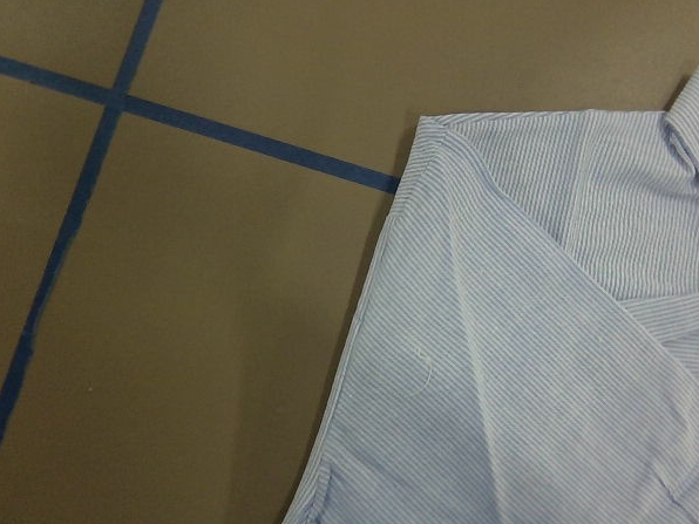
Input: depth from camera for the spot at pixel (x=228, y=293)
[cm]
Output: approx. 30.0 cm
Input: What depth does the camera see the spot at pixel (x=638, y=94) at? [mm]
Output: approx. 327 mm
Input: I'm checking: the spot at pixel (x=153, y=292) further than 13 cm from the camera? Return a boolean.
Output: true
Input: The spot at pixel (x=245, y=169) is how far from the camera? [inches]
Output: approx. 12.1 in
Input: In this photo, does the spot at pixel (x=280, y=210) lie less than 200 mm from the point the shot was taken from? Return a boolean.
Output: false
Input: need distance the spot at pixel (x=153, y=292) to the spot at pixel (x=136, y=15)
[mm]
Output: approx. 160 mm
